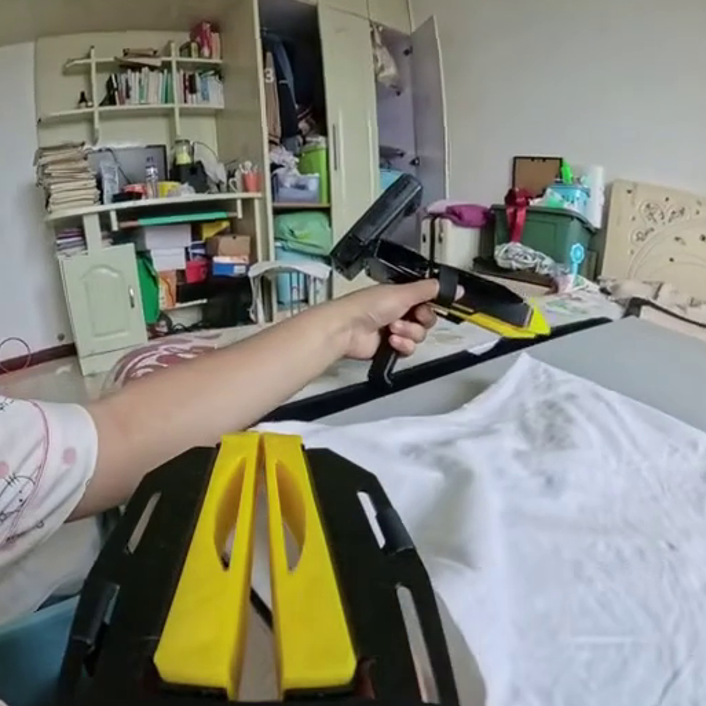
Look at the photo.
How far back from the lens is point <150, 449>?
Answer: Its depth is about 275 mm.
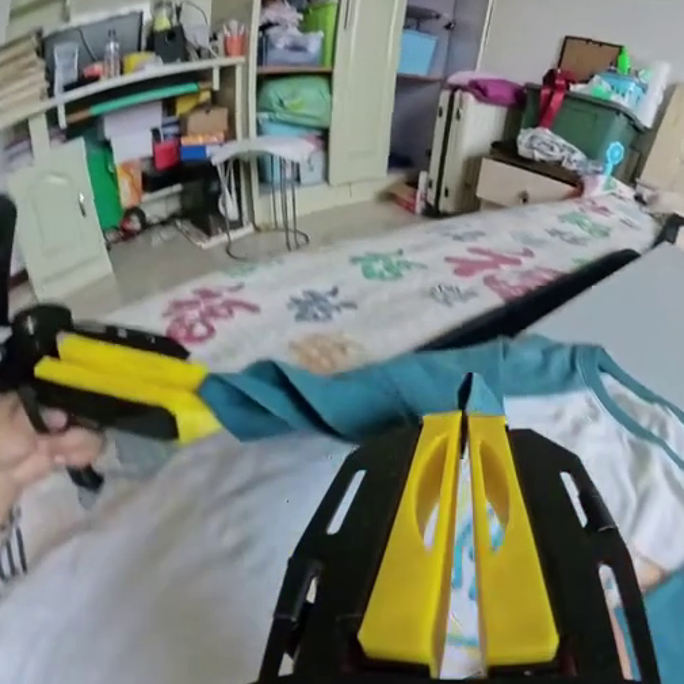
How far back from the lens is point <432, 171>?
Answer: Its depth is about 2570 mm.
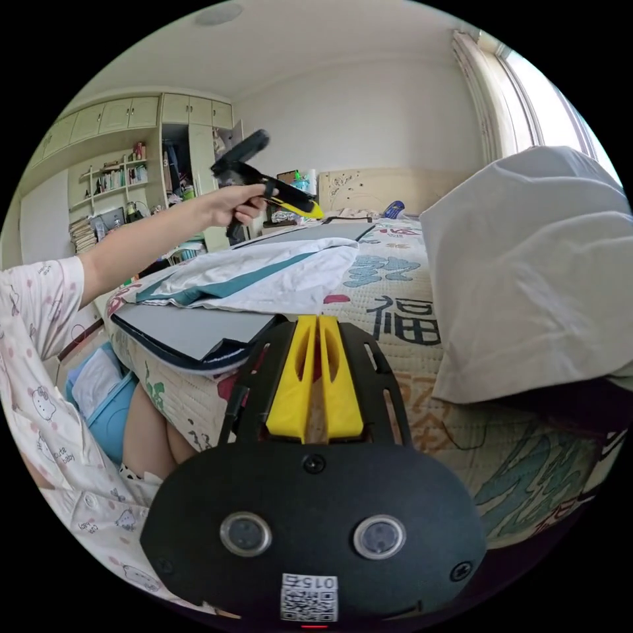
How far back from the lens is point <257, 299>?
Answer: Its depth is about 268 mm.
